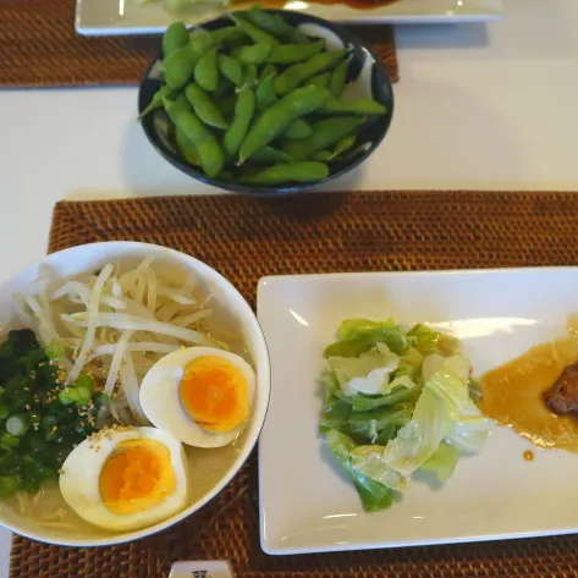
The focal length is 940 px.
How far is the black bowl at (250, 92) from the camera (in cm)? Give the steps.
Opposite edges: (137, 101), (394, 101)
Real span ≈ 14.1 cm
Apparent span = 394 − 137 = 257 px
Distance from the camera = focal length × real span / apparent span = 940 × 14.1 / 257 = 51.6 cm
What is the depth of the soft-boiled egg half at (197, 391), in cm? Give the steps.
Opposite edges: (138, 397), (255, 397)
Real span ≈ 5.4 cm
Apparent span = 255 − 138 = 117 px
Distance from the camera = focal length × real span / apparent span = 940 × 5.4 / 117 = 43.4 cm
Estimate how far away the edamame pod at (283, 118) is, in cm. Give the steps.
Opposite edges: (238, 156), (328, 91)
Real span ≈ 5.8 cm
Apparent span = √((328 − 238)² + (156 − 91)²) = 111 px
Distance from the camera = focal length × real span / apparent span = 940 × 5.8 / 111 = 49.1 cm
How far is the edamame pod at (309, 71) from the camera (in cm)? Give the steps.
Opposite edges: (274, 90), (343, 50)
Real span ≈ 4.4 cm
Apparent span = √((343 − 274)² + (90 − 50)²) = 80 px
Distance from the camera = focal length × real span / apparent span = 940 × 4.4 / 80 = 51.7 cm
